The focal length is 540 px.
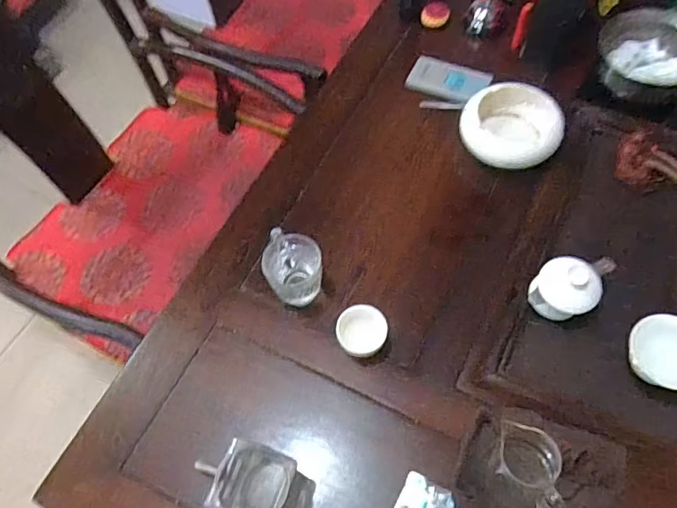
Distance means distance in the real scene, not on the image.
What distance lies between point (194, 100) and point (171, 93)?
0.216 ft

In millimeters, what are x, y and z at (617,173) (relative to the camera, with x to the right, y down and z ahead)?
(421, -122, 808)

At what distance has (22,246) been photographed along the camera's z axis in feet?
3.645

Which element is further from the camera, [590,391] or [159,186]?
[159,186]

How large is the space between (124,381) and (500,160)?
0.623 meters

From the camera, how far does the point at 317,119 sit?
88.4cm

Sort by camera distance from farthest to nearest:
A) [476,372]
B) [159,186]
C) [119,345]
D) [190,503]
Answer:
[159,186], [119,345], [476,372], [190,503]

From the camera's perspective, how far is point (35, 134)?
40.75 inches

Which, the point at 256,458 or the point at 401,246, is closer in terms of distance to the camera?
the point at 256,458

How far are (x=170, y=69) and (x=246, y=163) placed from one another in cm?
34.5

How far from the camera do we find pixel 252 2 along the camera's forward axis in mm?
1388

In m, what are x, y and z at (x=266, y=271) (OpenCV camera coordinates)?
(-0.093, 0.023, 0.693)

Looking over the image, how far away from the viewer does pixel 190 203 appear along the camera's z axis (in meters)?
1.147

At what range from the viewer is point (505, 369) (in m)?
0.689

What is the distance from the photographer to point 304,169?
33.30 inches

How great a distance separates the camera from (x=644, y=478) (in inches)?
24.09

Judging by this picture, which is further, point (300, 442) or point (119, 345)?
point (119, 345)

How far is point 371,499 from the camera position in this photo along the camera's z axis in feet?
2.059

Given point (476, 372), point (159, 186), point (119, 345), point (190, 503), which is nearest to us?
point (190, 503)

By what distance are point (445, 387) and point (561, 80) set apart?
0.567 meters

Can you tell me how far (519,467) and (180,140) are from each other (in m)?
0.952

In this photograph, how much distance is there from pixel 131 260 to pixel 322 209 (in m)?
0.498

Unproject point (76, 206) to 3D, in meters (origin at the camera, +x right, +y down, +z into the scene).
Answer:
(-0.559, -0.101, 1.140)
